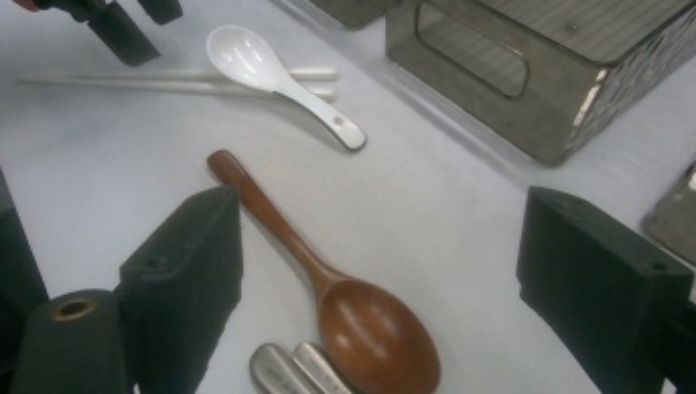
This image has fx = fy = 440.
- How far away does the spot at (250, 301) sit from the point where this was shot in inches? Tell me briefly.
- The scene depth at the spot at (250, 301) is 8.8 inches.
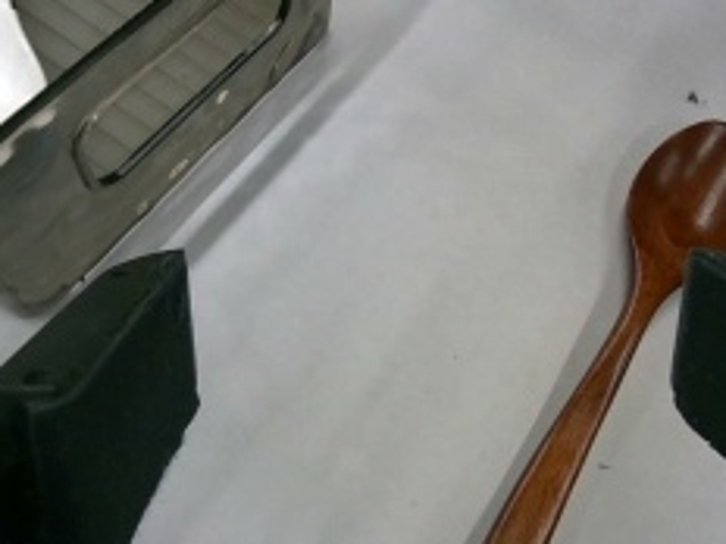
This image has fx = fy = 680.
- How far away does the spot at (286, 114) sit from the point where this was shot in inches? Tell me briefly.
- The scene depth at the spot at (286, 114) is 9.4 inches.
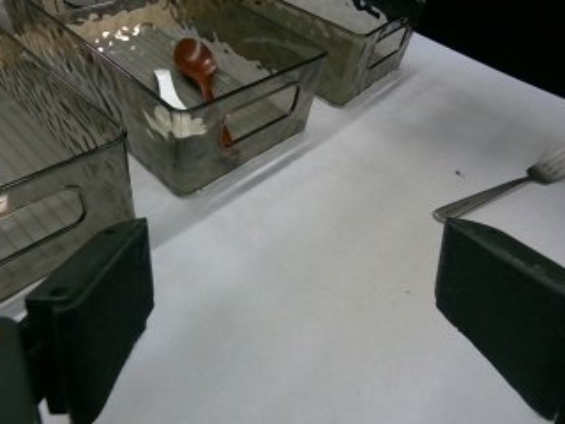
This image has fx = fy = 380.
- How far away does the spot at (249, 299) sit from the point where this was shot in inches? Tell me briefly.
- The scene depth at the spot at (249, 299) is 9.3 inches.
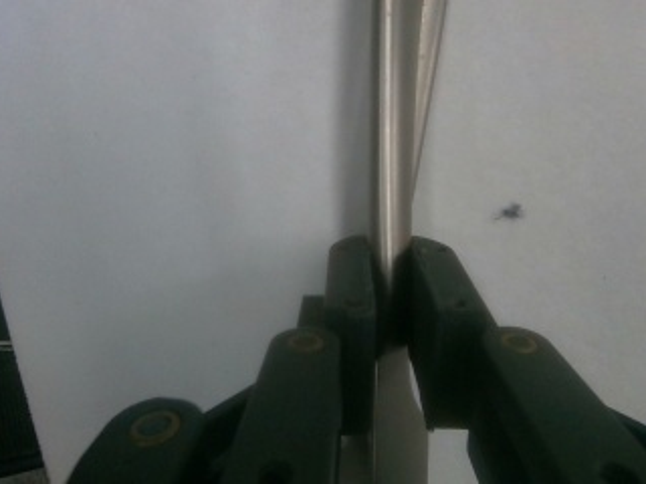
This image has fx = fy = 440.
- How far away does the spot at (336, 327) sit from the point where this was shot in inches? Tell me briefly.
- The scene depth at the spot at (336, 327) is 2.8 inches.
